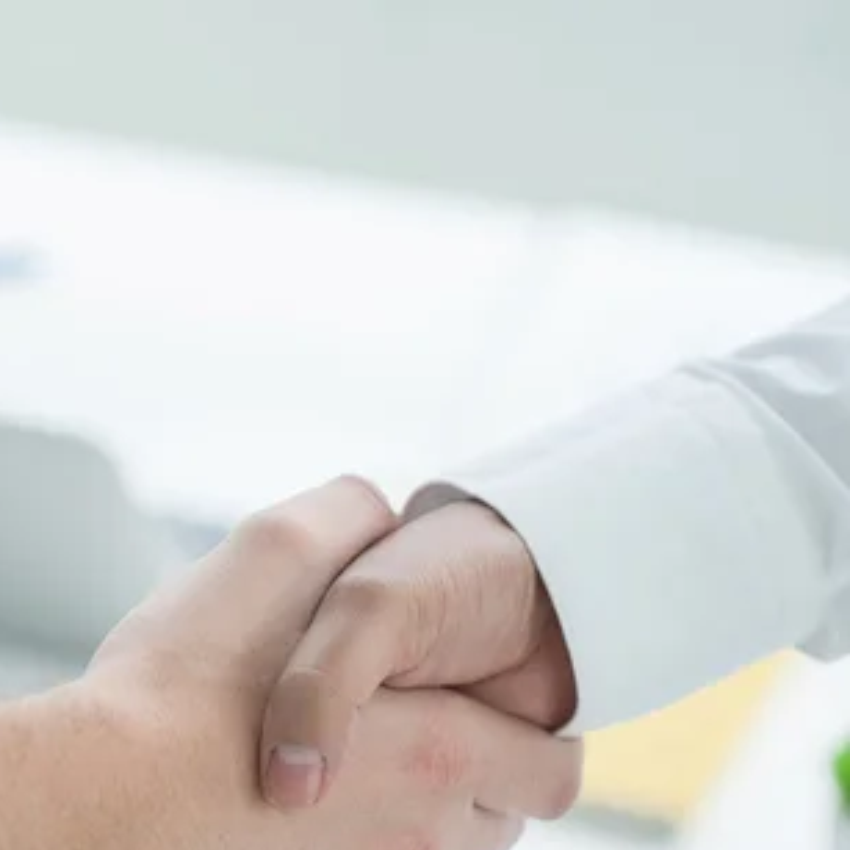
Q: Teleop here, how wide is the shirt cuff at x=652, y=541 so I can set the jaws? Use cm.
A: 10.5 centimeters
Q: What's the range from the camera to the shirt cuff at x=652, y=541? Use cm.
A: 115.4 centimeters
